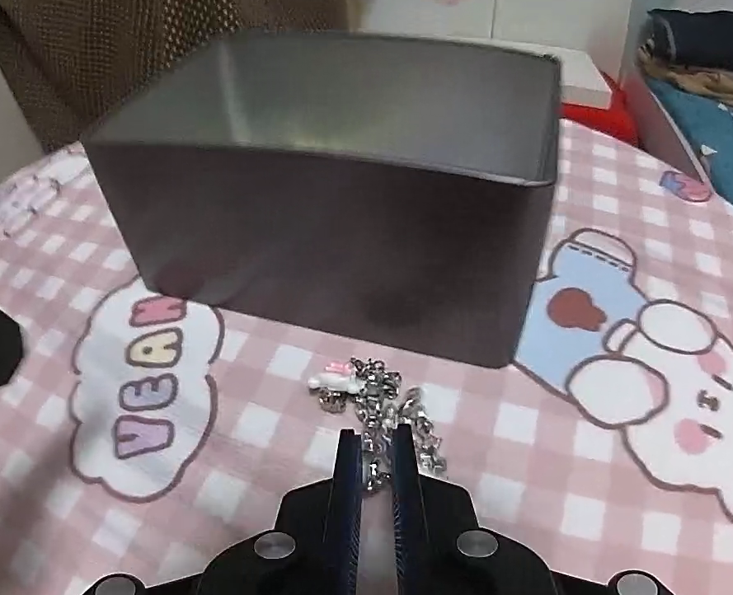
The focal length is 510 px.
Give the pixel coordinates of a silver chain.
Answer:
[382, 412]

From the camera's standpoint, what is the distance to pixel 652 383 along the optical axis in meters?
0.15

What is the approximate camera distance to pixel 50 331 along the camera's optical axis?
0.589ft

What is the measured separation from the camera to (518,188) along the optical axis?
0.11m

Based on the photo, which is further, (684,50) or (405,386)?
(684,50)

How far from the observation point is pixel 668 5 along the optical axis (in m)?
1.04

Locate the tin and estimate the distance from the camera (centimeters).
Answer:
(331,240), 14.0 centimeters

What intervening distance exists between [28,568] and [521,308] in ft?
0.55

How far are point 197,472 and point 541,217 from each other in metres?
0.12

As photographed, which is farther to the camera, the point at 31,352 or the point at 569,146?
the point at 569,146

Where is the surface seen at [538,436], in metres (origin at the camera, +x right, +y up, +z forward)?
(0.051, -0.040, 0.140)

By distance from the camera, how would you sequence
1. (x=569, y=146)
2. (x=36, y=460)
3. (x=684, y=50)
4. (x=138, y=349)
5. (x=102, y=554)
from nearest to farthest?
(x=102, y=554), (x=36, y=460), (x=138, y=349), (x=569, y=146), (x=684, y=50)

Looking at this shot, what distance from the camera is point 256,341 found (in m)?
0.17

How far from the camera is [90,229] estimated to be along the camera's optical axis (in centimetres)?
22.4

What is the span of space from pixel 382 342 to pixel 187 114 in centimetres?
12.5

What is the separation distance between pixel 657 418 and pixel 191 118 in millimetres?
210

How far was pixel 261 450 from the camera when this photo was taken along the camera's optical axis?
0.14 meters

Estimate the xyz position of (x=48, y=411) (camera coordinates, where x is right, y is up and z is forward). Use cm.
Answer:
(-11.3, -3.9, 15.3)

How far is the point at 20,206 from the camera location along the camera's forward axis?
0.25m
